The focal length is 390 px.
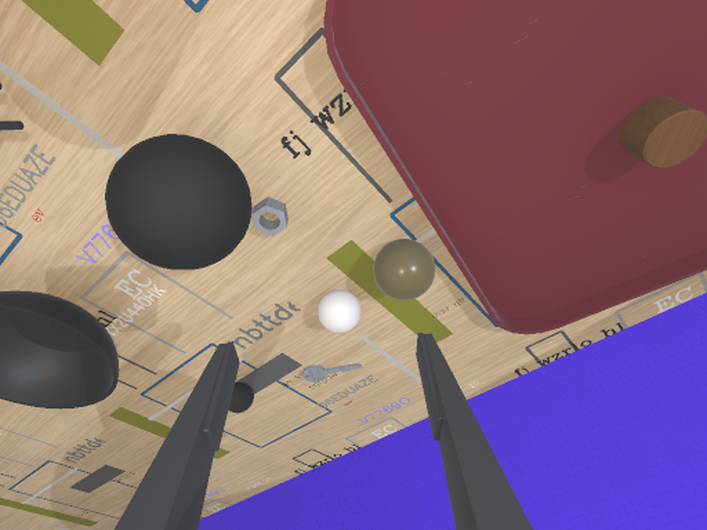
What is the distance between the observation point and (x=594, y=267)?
0.282 meters

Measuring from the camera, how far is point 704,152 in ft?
0.753

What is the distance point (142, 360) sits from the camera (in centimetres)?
33.4

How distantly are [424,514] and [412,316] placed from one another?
442mm

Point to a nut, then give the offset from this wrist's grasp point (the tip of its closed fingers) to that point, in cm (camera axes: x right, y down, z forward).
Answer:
(265, 222), offset (-4.4, -5.9, 9.2)

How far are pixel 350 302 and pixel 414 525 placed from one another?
1.630 feet

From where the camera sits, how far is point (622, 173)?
23.6 centimetres

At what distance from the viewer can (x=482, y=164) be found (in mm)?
229

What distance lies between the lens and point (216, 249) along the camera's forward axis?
0.190 meters

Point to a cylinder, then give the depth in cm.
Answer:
(663, 131), 19.7 cm

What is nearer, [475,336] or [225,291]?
[225,291]

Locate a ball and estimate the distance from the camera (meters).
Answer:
(178, 202), 0.171 meters

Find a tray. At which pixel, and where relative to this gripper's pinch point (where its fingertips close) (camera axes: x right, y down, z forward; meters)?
(535,141), offset (0.112, -0.101, 0.067)

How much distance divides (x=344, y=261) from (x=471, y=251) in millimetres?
87

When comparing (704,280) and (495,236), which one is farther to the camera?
(704,280)

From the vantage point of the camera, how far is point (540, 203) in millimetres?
247

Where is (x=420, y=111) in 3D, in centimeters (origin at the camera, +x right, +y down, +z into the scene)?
(3.5, -8.1, 20.8)

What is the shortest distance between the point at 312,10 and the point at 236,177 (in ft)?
0.275

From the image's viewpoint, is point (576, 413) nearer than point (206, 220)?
No

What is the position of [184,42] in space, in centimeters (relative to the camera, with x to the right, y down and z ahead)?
(-8.0, -10.5, 18.6)

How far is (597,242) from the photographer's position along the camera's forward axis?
268 mm

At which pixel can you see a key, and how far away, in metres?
[321, 371], 0.348 metres
